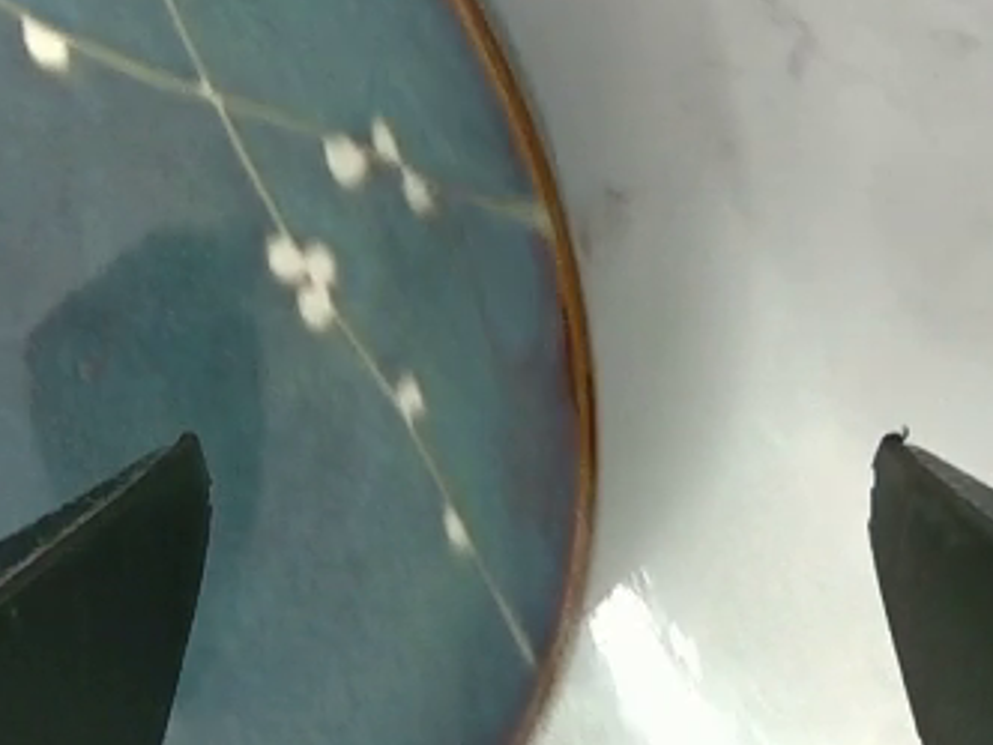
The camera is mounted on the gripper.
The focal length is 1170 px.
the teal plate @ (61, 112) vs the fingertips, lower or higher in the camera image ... higher
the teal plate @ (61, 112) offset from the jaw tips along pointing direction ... 6.7 centimeters
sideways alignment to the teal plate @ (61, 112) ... left: 7.7 centimeters
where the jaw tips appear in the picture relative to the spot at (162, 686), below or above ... above
